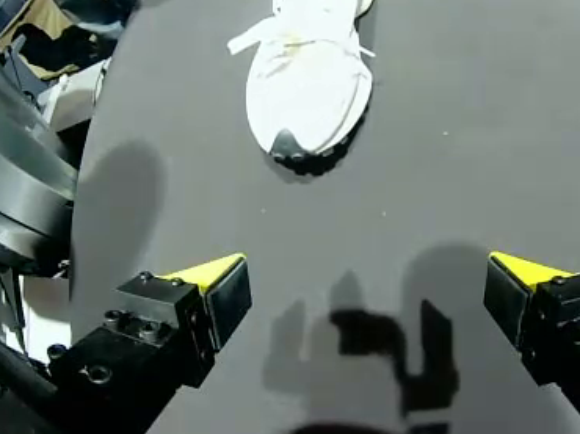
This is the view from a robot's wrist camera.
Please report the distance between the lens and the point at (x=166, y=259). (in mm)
294 mm
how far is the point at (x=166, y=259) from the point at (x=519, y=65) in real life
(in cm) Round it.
39 cm
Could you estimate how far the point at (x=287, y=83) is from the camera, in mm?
242 mm
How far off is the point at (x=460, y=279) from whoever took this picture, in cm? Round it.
22 cm
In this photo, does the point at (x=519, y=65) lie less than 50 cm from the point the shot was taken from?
yep
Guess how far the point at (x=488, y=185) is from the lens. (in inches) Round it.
9 in
